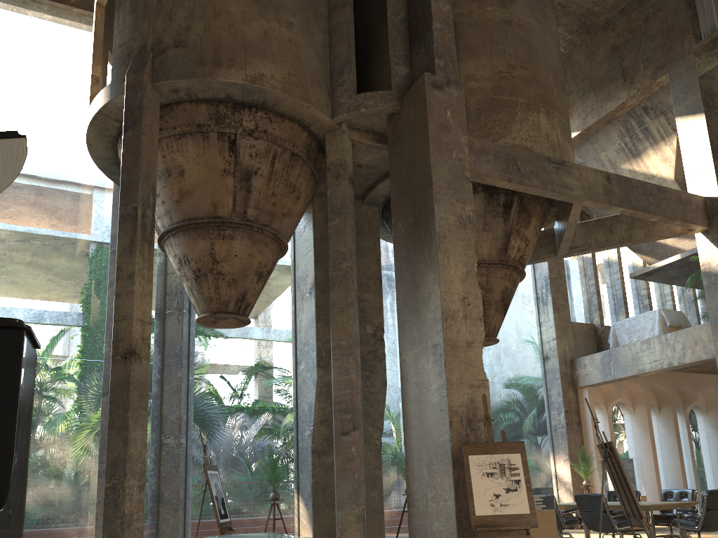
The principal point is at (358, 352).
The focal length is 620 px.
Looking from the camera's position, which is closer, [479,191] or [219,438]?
[479,191]

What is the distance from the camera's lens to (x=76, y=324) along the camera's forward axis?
42.0 m

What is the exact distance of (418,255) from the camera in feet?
26.4

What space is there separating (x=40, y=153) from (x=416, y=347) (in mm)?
22071

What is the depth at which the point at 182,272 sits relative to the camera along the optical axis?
361 inches

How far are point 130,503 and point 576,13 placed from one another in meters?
14.1

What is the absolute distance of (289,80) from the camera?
843cm

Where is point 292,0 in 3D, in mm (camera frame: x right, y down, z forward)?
(-943, -5011, 8766)

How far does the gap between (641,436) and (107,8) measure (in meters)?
14.9

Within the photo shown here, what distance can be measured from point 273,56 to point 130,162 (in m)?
2.45

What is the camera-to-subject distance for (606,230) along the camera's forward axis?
12.6 m

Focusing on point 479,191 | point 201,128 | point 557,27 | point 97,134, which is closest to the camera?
point 201,128

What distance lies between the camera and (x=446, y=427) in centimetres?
722

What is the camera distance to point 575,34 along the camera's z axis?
48.6ft

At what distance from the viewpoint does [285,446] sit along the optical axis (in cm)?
4853

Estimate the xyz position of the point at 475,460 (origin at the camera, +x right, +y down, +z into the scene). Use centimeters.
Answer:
(128, 120, 680)

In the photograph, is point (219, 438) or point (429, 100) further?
point (219, 438)

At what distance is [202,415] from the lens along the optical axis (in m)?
39.9

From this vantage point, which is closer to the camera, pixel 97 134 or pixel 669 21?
pixel 97 134

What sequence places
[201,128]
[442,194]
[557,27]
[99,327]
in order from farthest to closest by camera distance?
[99,327]
[557,27]
[201,128]
[442,194]

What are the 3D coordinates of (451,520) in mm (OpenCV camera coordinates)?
(1051, 1916, 7027)

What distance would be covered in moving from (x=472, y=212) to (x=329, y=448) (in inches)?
187

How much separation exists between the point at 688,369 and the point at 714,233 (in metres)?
5.61
